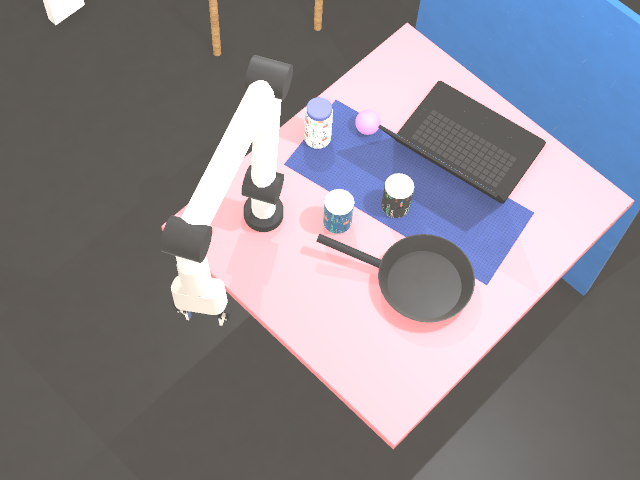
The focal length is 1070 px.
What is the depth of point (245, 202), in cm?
272.9
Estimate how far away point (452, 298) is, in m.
2.658
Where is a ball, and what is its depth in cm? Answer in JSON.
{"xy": [367, 122], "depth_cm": 281.5}
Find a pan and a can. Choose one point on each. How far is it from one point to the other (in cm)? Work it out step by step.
Pan: at (420, 276), depth: about 268.2 cm
Can: at (397, 195), depth: about 266.3 cm
Gap across the image: about 21.1 cm
Depth gap = 268.2 - 266.3 = 1.9 cm
Total distance = sqrt(gap across the image^2 + depth gap^2) = sqrt(21.1^2 + 1.9^2) = 21.2 cm
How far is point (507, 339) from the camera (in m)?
3.380
